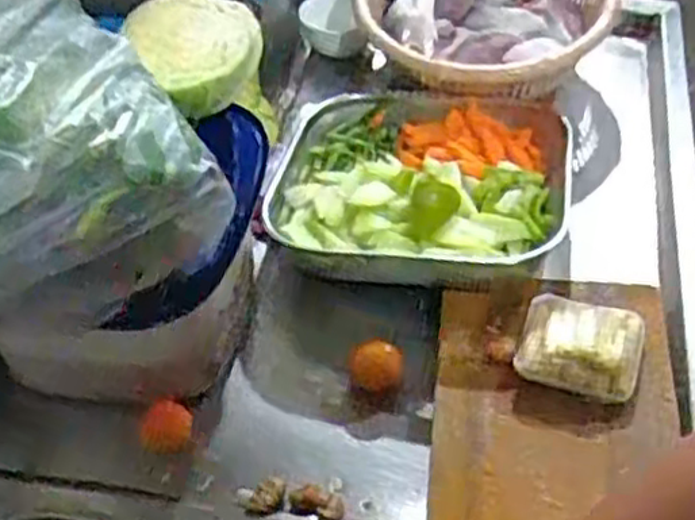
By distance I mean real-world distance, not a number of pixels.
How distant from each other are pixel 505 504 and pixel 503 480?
0.060ft

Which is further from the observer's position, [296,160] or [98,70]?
[296,160]

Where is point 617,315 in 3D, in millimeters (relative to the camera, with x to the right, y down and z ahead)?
(214, 44, 690)

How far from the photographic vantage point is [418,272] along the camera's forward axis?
71.7 centimetres

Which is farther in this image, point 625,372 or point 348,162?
point 348,162

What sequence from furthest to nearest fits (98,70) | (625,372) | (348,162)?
(348,162), (625,372), (98,70)

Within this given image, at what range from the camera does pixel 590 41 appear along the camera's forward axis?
2.831ft

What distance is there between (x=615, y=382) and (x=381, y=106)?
38.3cm

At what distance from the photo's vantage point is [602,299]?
71.8 centimetres

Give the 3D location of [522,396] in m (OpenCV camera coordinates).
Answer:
(0.133, 0.104, 0.661)

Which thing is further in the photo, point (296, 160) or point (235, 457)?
point (296, 160)

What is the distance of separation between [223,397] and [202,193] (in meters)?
0.232

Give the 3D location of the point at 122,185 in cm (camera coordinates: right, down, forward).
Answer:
(-11.7, -3.9, 46.0)

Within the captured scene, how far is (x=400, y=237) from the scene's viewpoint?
72.0cm

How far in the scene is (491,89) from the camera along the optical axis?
87.3 cm

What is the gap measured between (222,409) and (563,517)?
0.271 m

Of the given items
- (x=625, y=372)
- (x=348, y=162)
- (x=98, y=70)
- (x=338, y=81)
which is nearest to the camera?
(x=98, y=70)

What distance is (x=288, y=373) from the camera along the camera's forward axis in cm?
72.7

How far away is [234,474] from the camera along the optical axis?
66.7cm

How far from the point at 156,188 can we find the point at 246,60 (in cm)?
17.1

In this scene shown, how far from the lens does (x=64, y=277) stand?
0.476 m

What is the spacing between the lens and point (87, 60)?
1.588 feet

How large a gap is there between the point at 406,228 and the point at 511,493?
0.762 feet
